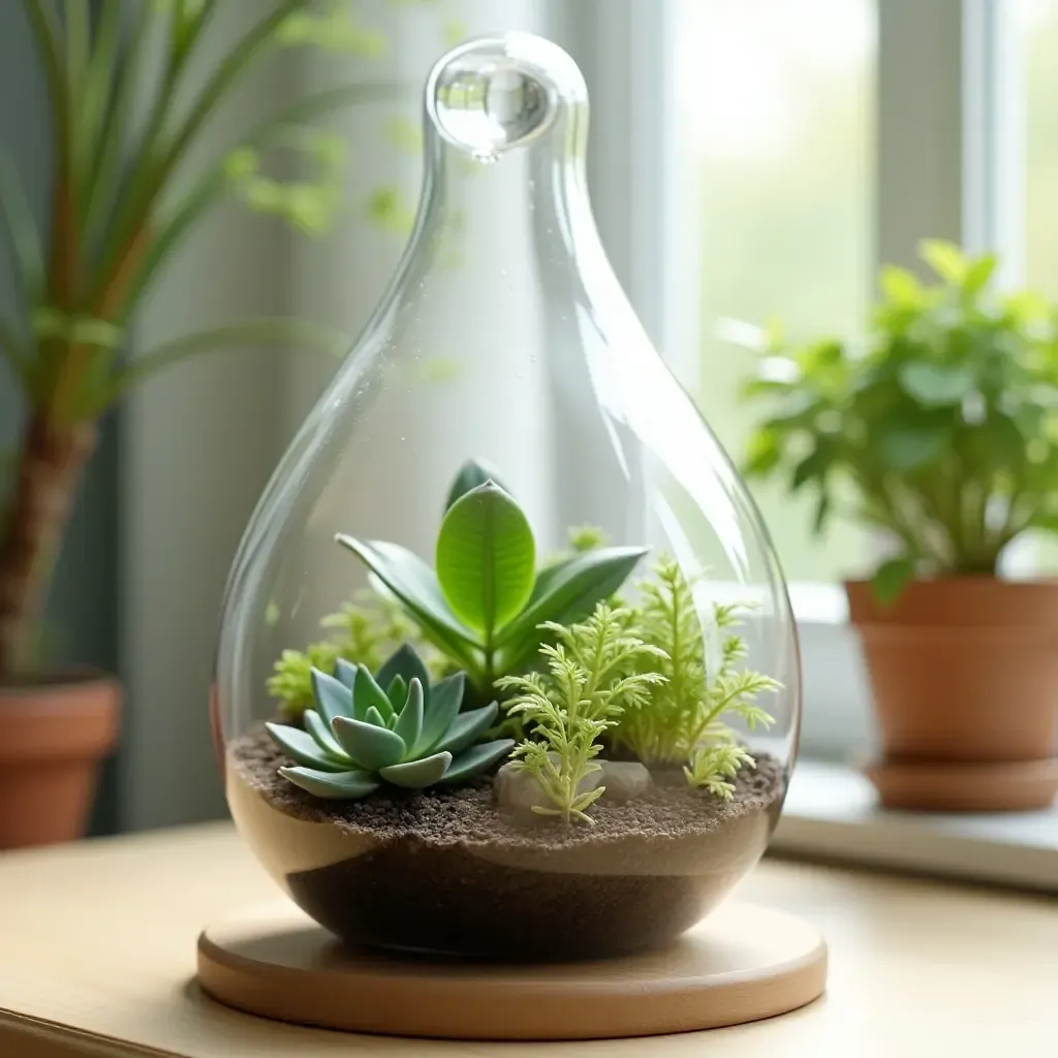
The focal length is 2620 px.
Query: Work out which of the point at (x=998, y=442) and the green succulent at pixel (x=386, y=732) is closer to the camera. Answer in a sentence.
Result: Comparing how far the point at (x=998, y=442) and the green succulent at pixel (x=386, y=732) are from the camera, the nearer is the green succulent at pixel (x=386, y=732).
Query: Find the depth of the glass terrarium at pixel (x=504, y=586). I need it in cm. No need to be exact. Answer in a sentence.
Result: The range from the camera to the glass terrarium at pixel (x=504, y=586) is 72 centimeters.
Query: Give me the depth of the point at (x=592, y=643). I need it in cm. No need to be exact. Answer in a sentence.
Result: From where the picture was taken, the point at (x=592, y=643) is about 70 centimeters away.
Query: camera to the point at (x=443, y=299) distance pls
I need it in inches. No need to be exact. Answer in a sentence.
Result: The point at (x=443, y=299) lies at roughly 31 inches from the camera.
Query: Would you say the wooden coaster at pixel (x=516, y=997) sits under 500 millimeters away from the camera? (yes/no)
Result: no
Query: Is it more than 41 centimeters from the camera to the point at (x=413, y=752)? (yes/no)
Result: yes
